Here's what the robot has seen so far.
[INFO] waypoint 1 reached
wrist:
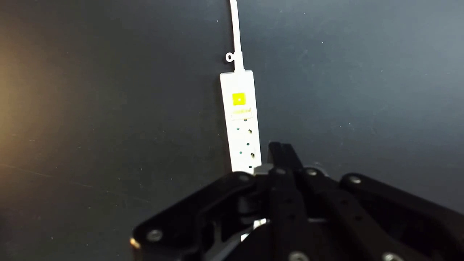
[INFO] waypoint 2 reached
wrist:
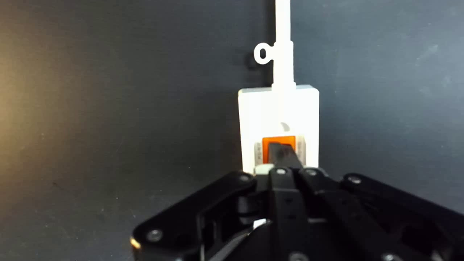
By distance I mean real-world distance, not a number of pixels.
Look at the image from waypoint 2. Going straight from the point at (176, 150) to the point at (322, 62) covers 13.2 cm.
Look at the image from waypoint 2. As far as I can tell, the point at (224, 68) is 20.0 cm from the camera.
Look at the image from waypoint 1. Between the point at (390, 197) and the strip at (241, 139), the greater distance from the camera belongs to the strip at (241, 139).
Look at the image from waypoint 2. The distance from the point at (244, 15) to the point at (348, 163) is 14.0 cm.
